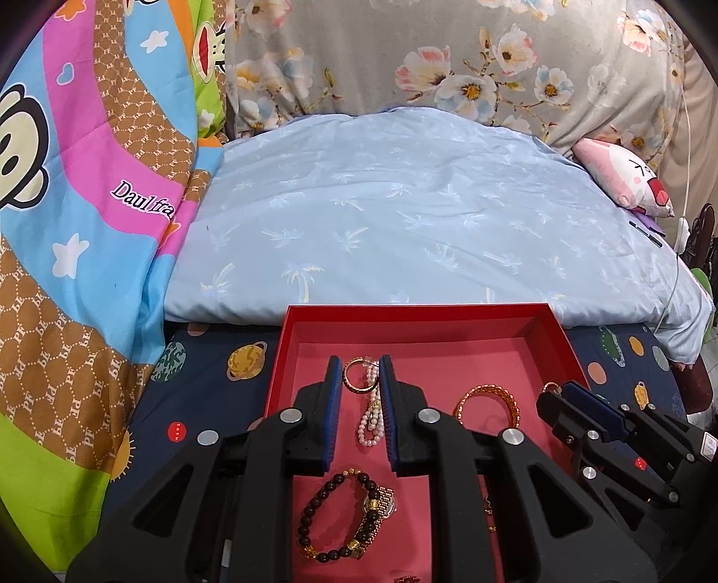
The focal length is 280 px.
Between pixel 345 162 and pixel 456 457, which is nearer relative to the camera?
pixel 456 457

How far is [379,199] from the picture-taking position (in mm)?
380

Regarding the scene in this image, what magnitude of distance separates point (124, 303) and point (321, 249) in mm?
217

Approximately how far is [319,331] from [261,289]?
0.226 feet

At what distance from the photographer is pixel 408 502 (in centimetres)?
14.7

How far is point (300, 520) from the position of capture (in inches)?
5.23

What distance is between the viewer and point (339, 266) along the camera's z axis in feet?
0.894

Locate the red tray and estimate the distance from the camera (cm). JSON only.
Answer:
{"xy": [418, 311], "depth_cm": 22.2}

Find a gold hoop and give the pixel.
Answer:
[355,376]

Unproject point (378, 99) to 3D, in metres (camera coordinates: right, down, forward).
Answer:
(0.063, -0.641, 0.759)

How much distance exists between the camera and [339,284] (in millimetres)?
254

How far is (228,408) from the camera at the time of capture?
19.8cm

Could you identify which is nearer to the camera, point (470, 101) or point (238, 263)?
point (238, 263)

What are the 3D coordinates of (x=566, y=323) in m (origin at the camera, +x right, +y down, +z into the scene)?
(0.228, 0.035, 0.241)

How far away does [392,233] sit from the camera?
1.038ft

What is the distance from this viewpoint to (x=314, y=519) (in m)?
0.137

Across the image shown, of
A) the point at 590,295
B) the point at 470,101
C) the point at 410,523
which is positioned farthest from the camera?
the point at 470,101

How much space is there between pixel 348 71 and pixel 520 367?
36.00 inches

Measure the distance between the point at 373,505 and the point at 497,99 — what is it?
3.506ft

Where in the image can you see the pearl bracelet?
(371, 415)
